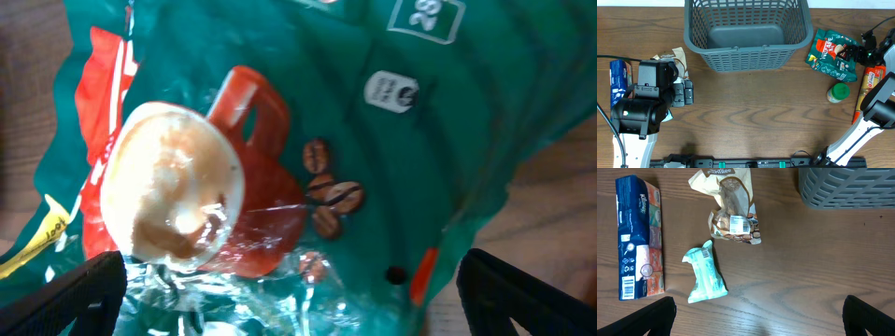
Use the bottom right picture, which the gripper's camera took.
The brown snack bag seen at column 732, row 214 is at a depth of 0.326 m.
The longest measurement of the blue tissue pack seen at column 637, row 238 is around 0.259 m.
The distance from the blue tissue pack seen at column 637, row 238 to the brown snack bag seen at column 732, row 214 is 0.206 m.
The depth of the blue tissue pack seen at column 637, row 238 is 0.316 m.
